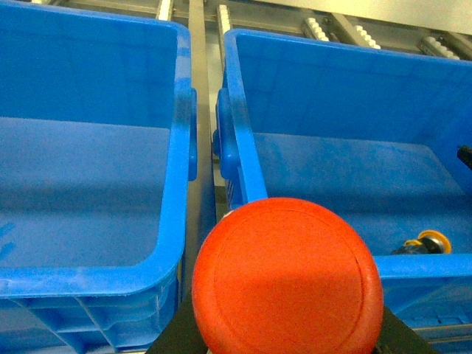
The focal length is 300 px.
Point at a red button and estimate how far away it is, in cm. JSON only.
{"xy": [287, 276], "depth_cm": 5.9}
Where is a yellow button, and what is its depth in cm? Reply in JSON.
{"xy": [431, 242], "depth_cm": 36.2}
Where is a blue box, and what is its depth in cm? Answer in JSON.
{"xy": [243, 155], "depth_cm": 22.2}
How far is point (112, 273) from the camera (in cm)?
14.7
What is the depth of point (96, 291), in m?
0.14
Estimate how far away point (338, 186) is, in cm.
45.0
